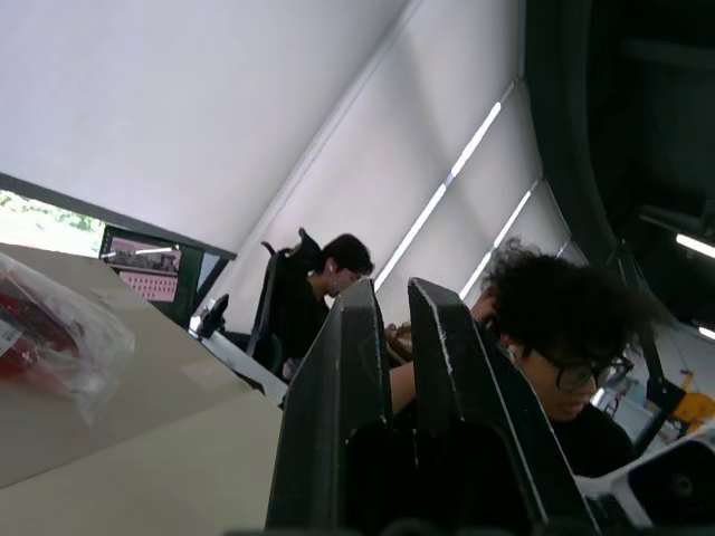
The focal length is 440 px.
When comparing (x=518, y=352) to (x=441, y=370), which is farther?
(x=518, y=352)

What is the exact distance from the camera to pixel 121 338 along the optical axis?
0.50 m

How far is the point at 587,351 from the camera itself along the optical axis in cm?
65.7

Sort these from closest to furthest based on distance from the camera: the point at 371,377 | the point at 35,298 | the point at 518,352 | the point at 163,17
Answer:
the point at 371,377 < the point at 35,298 < the point at 518,352 < the point at 163,17

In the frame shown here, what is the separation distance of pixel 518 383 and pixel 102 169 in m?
1.09

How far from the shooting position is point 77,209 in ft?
3.09

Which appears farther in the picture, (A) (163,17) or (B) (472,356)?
(A) (163,17)

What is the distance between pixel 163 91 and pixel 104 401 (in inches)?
32.04

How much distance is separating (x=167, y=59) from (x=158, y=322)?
24.22 inches

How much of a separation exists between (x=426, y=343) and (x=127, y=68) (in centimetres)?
105.1

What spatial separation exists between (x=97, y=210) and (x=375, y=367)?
1.09 metres

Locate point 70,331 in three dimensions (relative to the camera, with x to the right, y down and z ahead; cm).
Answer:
(-28.5, 6.9, 44.3)

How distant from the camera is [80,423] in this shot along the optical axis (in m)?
0.39

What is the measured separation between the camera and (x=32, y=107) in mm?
785

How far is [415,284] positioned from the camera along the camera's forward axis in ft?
0.29

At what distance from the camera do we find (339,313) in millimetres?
78

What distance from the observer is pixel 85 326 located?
45.9 cm

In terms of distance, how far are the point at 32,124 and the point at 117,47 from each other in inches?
8.79

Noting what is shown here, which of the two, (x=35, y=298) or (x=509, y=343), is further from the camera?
(x=509, y=343)

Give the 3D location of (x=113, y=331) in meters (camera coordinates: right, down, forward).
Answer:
(-0.267, 0.076, 0.489)

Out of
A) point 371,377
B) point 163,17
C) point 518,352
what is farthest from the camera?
point 163,17

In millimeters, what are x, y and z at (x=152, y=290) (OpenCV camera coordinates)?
(-453, 63, 991)

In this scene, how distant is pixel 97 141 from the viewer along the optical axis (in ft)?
3.04
